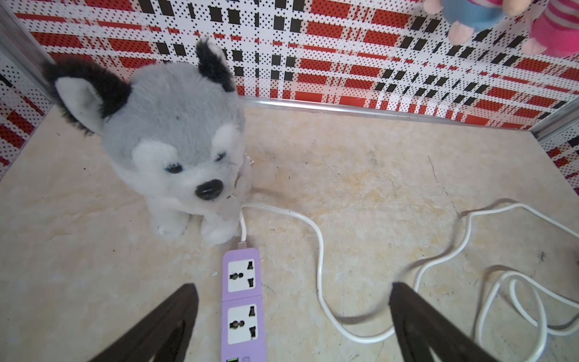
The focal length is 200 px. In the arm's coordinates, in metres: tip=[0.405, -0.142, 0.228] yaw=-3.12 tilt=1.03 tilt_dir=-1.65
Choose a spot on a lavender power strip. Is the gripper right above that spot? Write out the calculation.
Lavender power strip: at (241, 301)
Spot straight below the gripper: (267, 306)
Offset right in the picture ≈ -0.034 m
Offset up in the picture ≈ 0.006 m
Picture right, in the arm's axes = (cos(yaw), sin(yaw)) = (cos(-3.12), sin(-3.12)) = (-1.000, -0.022)
Picture up, in the arm's axes = (-sin(yaw), cos(yaw)) = (0.022, -1.000)
Move = offset right · picture right + offset up · picture up = -0.034 · (-1.000, -0.022) + 0.006 · (0.022, -1.000) = (0.034, -0.005) m
New position = tip + move = (0.405, -0.142) + (0.034, -0.005) = (0.439, -0.147) m
Length of the move = √(0.034² + (-0.005)²) = 0.034 m
Lined up (within 0.02 m)? 0.034 ≥ 0.02, so no
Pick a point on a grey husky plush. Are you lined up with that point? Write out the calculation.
Grey husky plush: at (175, 141)
Spot straight below the gripper: (267, 306)
Offset right in the picture ≈ -0.080 m
Offset up in the picture ≈ 0.089 m
Picture right, in the arm's axes = (cos(yaw), sin(yaw)) = (cos(-3.12), sin(-3.12)) = (-1.000, -0.022)
Picture up, in the arm's axes = (-sin(yaw), cos(yaw)) = (0.022, -1.000)
Move = offset right · picture right + offset up · picture up = -0.080 · (-1.000, -0.022) + 0.089 · (0.022, -1.000) = (0.082, -0.087) m
New position = tip + move = (0.405, -0.142) + (0.082, -0.087) = (0.487, -0.229) m
Length of the move = √(0.082² + (-0.087)²) = 0.120 m
Lined up (within 0.02 m)? 0.120 ≥ 0.02, so no
